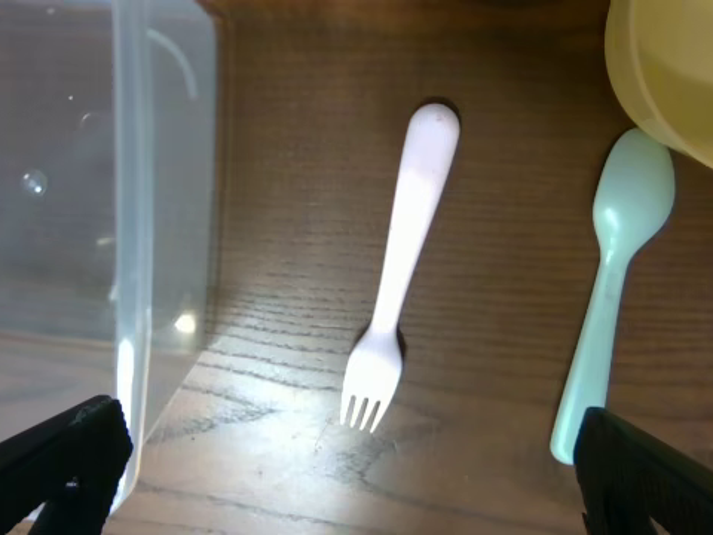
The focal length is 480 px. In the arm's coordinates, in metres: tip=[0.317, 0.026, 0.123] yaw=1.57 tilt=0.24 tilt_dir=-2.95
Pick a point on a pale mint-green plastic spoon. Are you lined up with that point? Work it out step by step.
Pale mint-green plastic spoon: at (635, 198)
Going straight down, the gripper lands at: (359, 285)
Gap right in the image ≈ 0.117 m
Gap up in the image ≈ 0.043 m
Image right, in the arm's axes = (cos(yaw), sin(yaw)) = (cos(1.57), sin(1.57)) = (0.001, 1.000)
Image up, in the arm's axes = (-sin(yaw), cos(yaw)) = (-1.000, 0.001)
Move = gap right × image right + gap up × image up = 0.117 × (0.001, 1.000) + 0.043 × (-1.000, 0.001) = (-0.043, 0.117) m
Goal = tip + move = (0.317, 0.026) + (-0.043, 0.117) = (0.274, 0.143) m
Distance to move = √((-0.043)² + 0.117²) = 0.125 m
Lined up (within 0.02 m)? 0.125 ≥ 0.02, so no
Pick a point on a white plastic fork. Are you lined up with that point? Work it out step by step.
White plastic fork: at (373, 369)
Going straight down, the gripper lands at: (359, 285)
Gap right in the image ≈ 0.008 m
Gap up in the image ≈ -0.038 m
Image right, in the arm's axes = (cos(yaw), sin(yaw)) = (cos(1.57), sin(1.57)) = (0.001, 1.000)
Image up, in the arm's axes = (-sin(yaw), cos(yaw)) = (-1.000, 0.001)
Move = gap right × image right + gap up × image up = 0.008 × (0.001, 1.000) + (-0.038) × (-1.000, 0.001) = (0.038, 0.008) m
Goal = tip + move = (0.317, 0.026) + (0.038, 0.008) = (0.355, 0.034) m
Distance to move = √(0.038² + 0.008²) = 0.039 m
Lined up (within 0.02 m)? 0.039 ≥ 0.02, so no
